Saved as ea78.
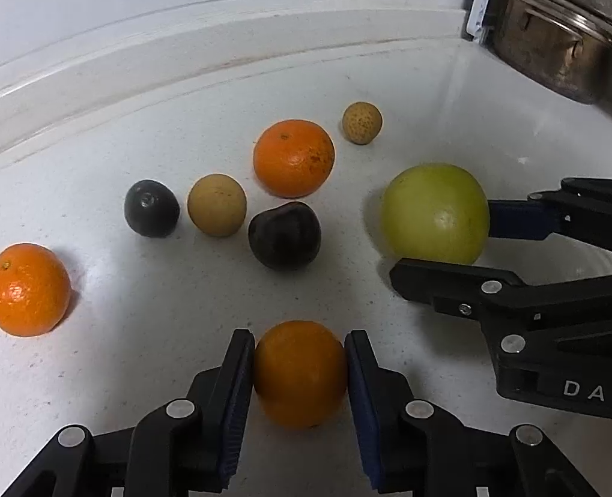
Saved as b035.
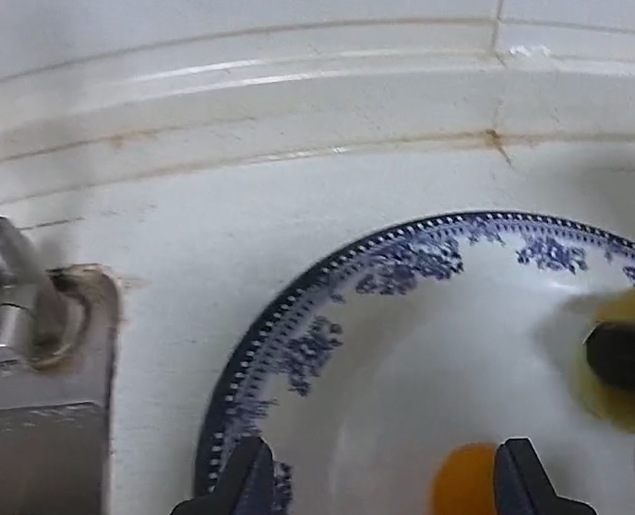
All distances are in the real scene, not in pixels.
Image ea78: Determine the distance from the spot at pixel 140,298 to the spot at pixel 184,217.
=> Approx. 5.0 cm
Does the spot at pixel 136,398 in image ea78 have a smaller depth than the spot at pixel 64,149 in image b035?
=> Yes
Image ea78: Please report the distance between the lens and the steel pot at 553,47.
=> Approx. 34.0 cm
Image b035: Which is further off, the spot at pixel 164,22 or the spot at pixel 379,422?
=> The spot at pixel 164,22
